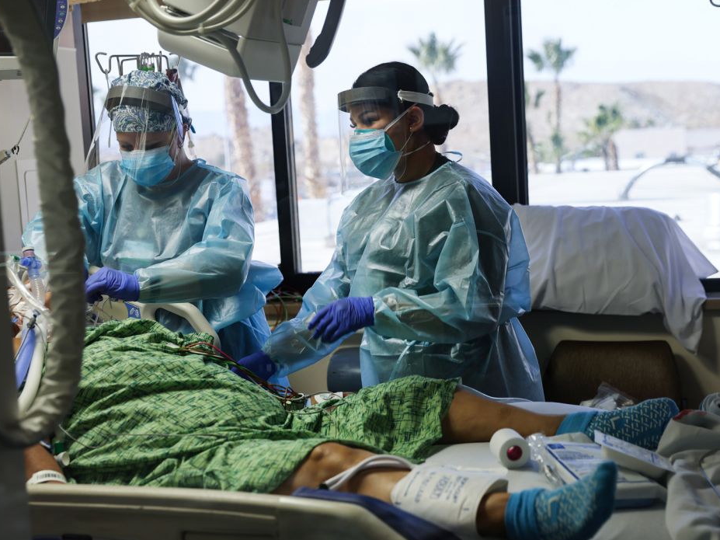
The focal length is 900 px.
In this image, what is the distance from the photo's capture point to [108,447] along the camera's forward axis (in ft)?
6.14

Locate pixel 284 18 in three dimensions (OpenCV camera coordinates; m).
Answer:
(-0.16, -0.54, 1.95)

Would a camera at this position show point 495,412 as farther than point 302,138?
No

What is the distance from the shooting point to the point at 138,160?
8.88 feet

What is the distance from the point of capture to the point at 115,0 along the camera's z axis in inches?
125

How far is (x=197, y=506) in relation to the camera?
1.43 meters

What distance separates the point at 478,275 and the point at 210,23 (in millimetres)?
1029

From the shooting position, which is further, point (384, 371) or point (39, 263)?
point (384, 371)

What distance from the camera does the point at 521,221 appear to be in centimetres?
325

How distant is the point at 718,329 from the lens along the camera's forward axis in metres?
2.98

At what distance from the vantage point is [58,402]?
2.83ft

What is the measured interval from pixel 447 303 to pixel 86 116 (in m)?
1.47

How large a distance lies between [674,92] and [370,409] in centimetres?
175

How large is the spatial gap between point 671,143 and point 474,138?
0.67 metres

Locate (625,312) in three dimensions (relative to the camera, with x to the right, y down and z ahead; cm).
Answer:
(90, 15, 305)

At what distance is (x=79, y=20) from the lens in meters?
3.18

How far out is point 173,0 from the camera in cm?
185

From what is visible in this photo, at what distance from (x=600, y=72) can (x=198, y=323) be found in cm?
167

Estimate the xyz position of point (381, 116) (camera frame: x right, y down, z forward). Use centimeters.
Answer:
(6, -44, 261)

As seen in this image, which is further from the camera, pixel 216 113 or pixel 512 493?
pixel 216 113

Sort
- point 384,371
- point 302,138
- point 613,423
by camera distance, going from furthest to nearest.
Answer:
point 302,138 > point 384,371 > point 613,423

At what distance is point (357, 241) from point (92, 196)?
33.1 inches

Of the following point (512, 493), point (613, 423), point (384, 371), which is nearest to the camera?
point (512, 493)
